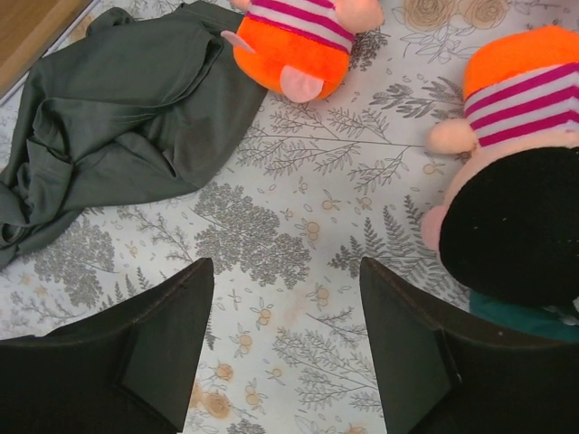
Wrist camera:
Tell me which is closer to the gripper: the dark grey cloth at (136, 112) or the striped shirt at (536, 101). Tell me briefly.
Answer: The striped shirt.
How far in front of the tool tip does the green cloth at (536, 321) sit along the tool axis, ignoring sideways offset? Measure in meters. Tell me briefly.
Answer: Around 0.006 meters forward.
